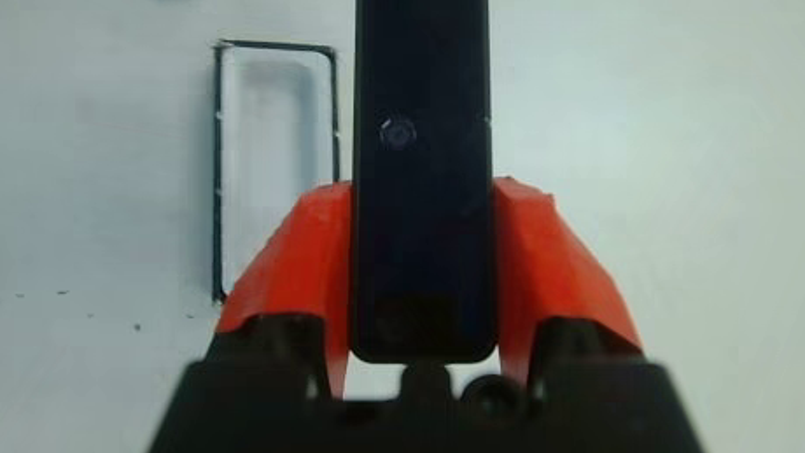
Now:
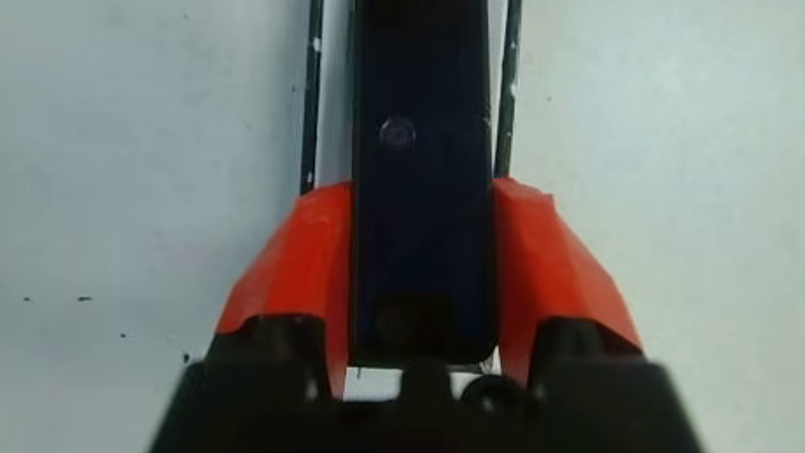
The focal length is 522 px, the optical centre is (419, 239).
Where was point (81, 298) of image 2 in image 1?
[63, 288]
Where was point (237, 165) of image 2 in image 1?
[171, 192]
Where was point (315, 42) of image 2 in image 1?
[218, 111]
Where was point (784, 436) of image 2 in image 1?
hidden
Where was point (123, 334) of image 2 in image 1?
[93, 311]
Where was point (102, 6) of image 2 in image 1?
[80, 100]
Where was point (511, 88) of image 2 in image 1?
[337, 130]
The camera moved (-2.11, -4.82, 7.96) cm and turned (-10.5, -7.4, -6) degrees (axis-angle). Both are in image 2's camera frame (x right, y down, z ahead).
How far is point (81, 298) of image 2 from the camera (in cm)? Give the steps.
In image 1: (63, 288)
Lens distortion: small
Corrected for the turn = (63, 288) rotated by (10.5, 7.4, 6) degrees = (155, 160)
Disparity in y = 160 - 298 = -138 px
Pixels from centre = 160 - 239 = -79 px
Depth = (focal length · move down - pixels from centre · move ahead) / disparity = (522 · (-4.82) - (-79) · 7.96) / (-138) = (-2516.04 - (-628.84)) / (-138) = -1887.2 / (-138) = 13.7 cm
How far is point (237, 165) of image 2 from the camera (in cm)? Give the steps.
In image 1: (171, 192)
Lens distortion: small
Corrected for the turn = (171, 192) rotated by (10.5, 7.4, 6) degrees = (253, 76)
Disparity in y = 76 - 165 = -89 px
Pixels from centre = 76 - 239 = -163 px
Depth = (focal length · move down - pixels from centre · move ahead) / disparity = (522 · (-4.82) - (-163) · 7.96) / (-89) = (-2516.04 - (-1297.48)) / (-89) = -1218.56 / (-89) = 13.7 cm
